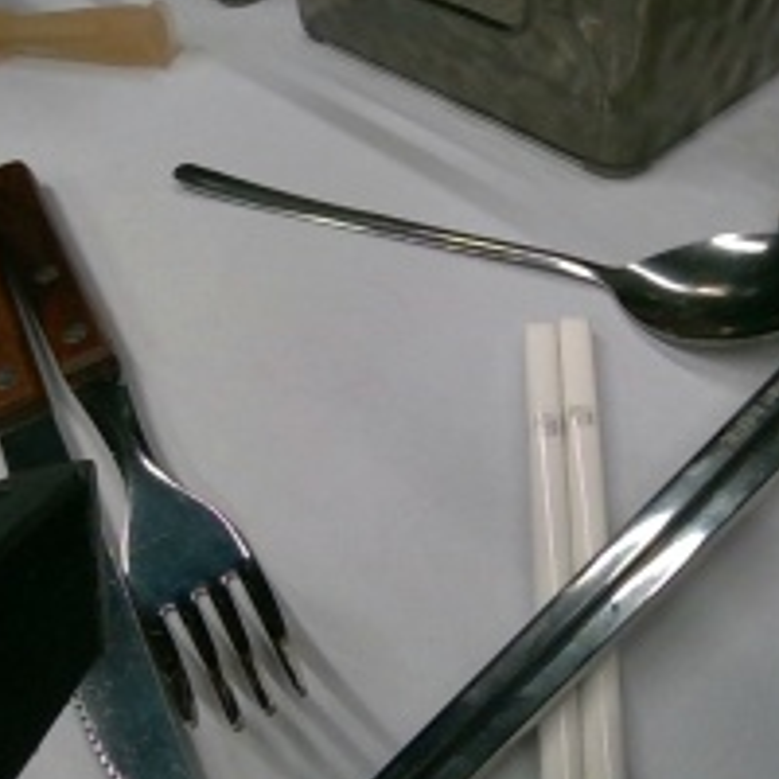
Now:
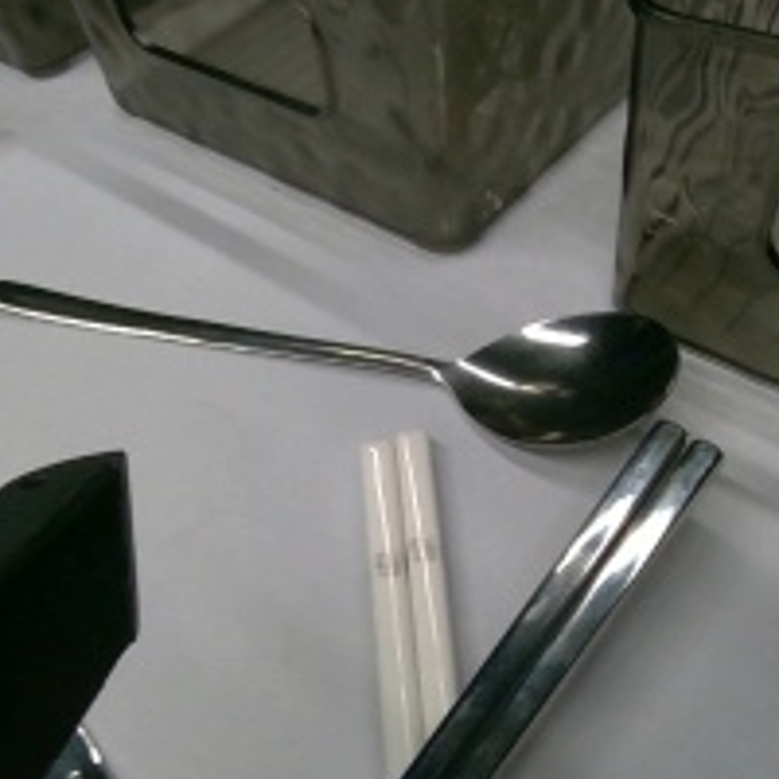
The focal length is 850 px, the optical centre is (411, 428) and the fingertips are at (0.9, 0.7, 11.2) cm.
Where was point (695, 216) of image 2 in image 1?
out of view
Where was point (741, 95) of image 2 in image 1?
out of view
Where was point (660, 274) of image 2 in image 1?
out of view
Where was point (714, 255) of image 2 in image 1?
out of view
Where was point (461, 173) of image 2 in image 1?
[638, 106]
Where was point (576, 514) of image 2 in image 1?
[726, 410]
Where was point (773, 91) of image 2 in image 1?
out of view
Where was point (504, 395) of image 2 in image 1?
[669, 297]
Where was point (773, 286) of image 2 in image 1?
out of view
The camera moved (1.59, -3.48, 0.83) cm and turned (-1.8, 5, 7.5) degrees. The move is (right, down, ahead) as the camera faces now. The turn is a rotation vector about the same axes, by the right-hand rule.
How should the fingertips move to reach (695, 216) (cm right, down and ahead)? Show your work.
In image 1: out of view, so can't triangulate
Depth ≈ 17.0 cm
Right of the camera = (x − centre x) × depth ÷ focal length = (695 − 411) × 17.0 ÷ 850 = 5.7 cm
Down from the camera = (y − centre y) × depth ÷ focal length = (216 − 428) × 17.0 ÷ 850 = -4.2 cm
Offset = (right, down, depth) − fingertips = (5.7, -4.2, 17.0) − (0.9, 0.7, 11.2) = (4.8, -4.9, 5.8) cm
Between the fingers? no
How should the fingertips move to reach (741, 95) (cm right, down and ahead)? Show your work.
In image 1: out of view, so can't triangulate
Depth ≈ 14.5 cm
Right of the camera = (x − centre x) × depth ÷ focal length = (741 − 411) × 14.5 ÷ 850 = 5.6 cm
Down from the camera = (y − centre y) × depth ÷ focal length = (95 − 428) × 14.5 ÷ 850 = -5.7 cm
Offset = (right, down, depth) − fingertips = (5.6, -5.7, 14.5) − (0.9, 0.7, 11.2) = (4.7, -6.4, 3.3) cm
Between the fingers? no
